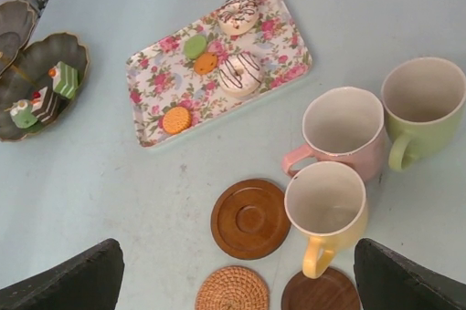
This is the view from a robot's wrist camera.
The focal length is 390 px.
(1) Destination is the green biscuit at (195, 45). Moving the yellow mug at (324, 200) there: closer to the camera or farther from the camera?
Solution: Farther
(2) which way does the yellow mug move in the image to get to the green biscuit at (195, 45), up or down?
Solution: Up
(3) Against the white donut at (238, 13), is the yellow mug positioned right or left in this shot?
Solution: Right
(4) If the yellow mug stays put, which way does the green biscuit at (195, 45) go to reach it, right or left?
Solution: Right
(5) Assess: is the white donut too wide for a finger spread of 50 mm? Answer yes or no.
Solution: Yes
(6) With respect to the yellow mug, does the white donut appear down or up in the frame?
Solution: Up
